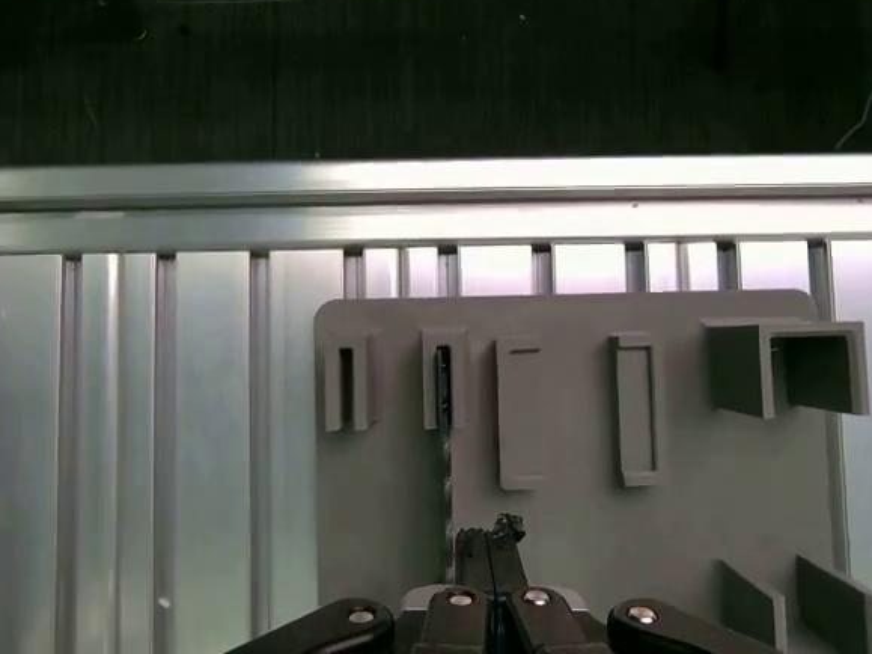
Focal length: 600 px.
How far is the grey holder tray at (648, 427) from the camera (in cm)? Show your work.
True size ≈ 21.5 cm
Opposite edges: (318, 481), (834, 472)
Apparent size = sqrt((834 - 318)^2 + (481 - 472)^2) = 516 px
Depth = focal length * true size / apparent size = 600 * 21.5 / 516 = 25.0 cm
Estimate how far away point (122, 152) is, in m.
1.056
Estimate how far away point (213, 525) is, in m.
0.244
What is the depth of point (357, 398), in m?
0.220
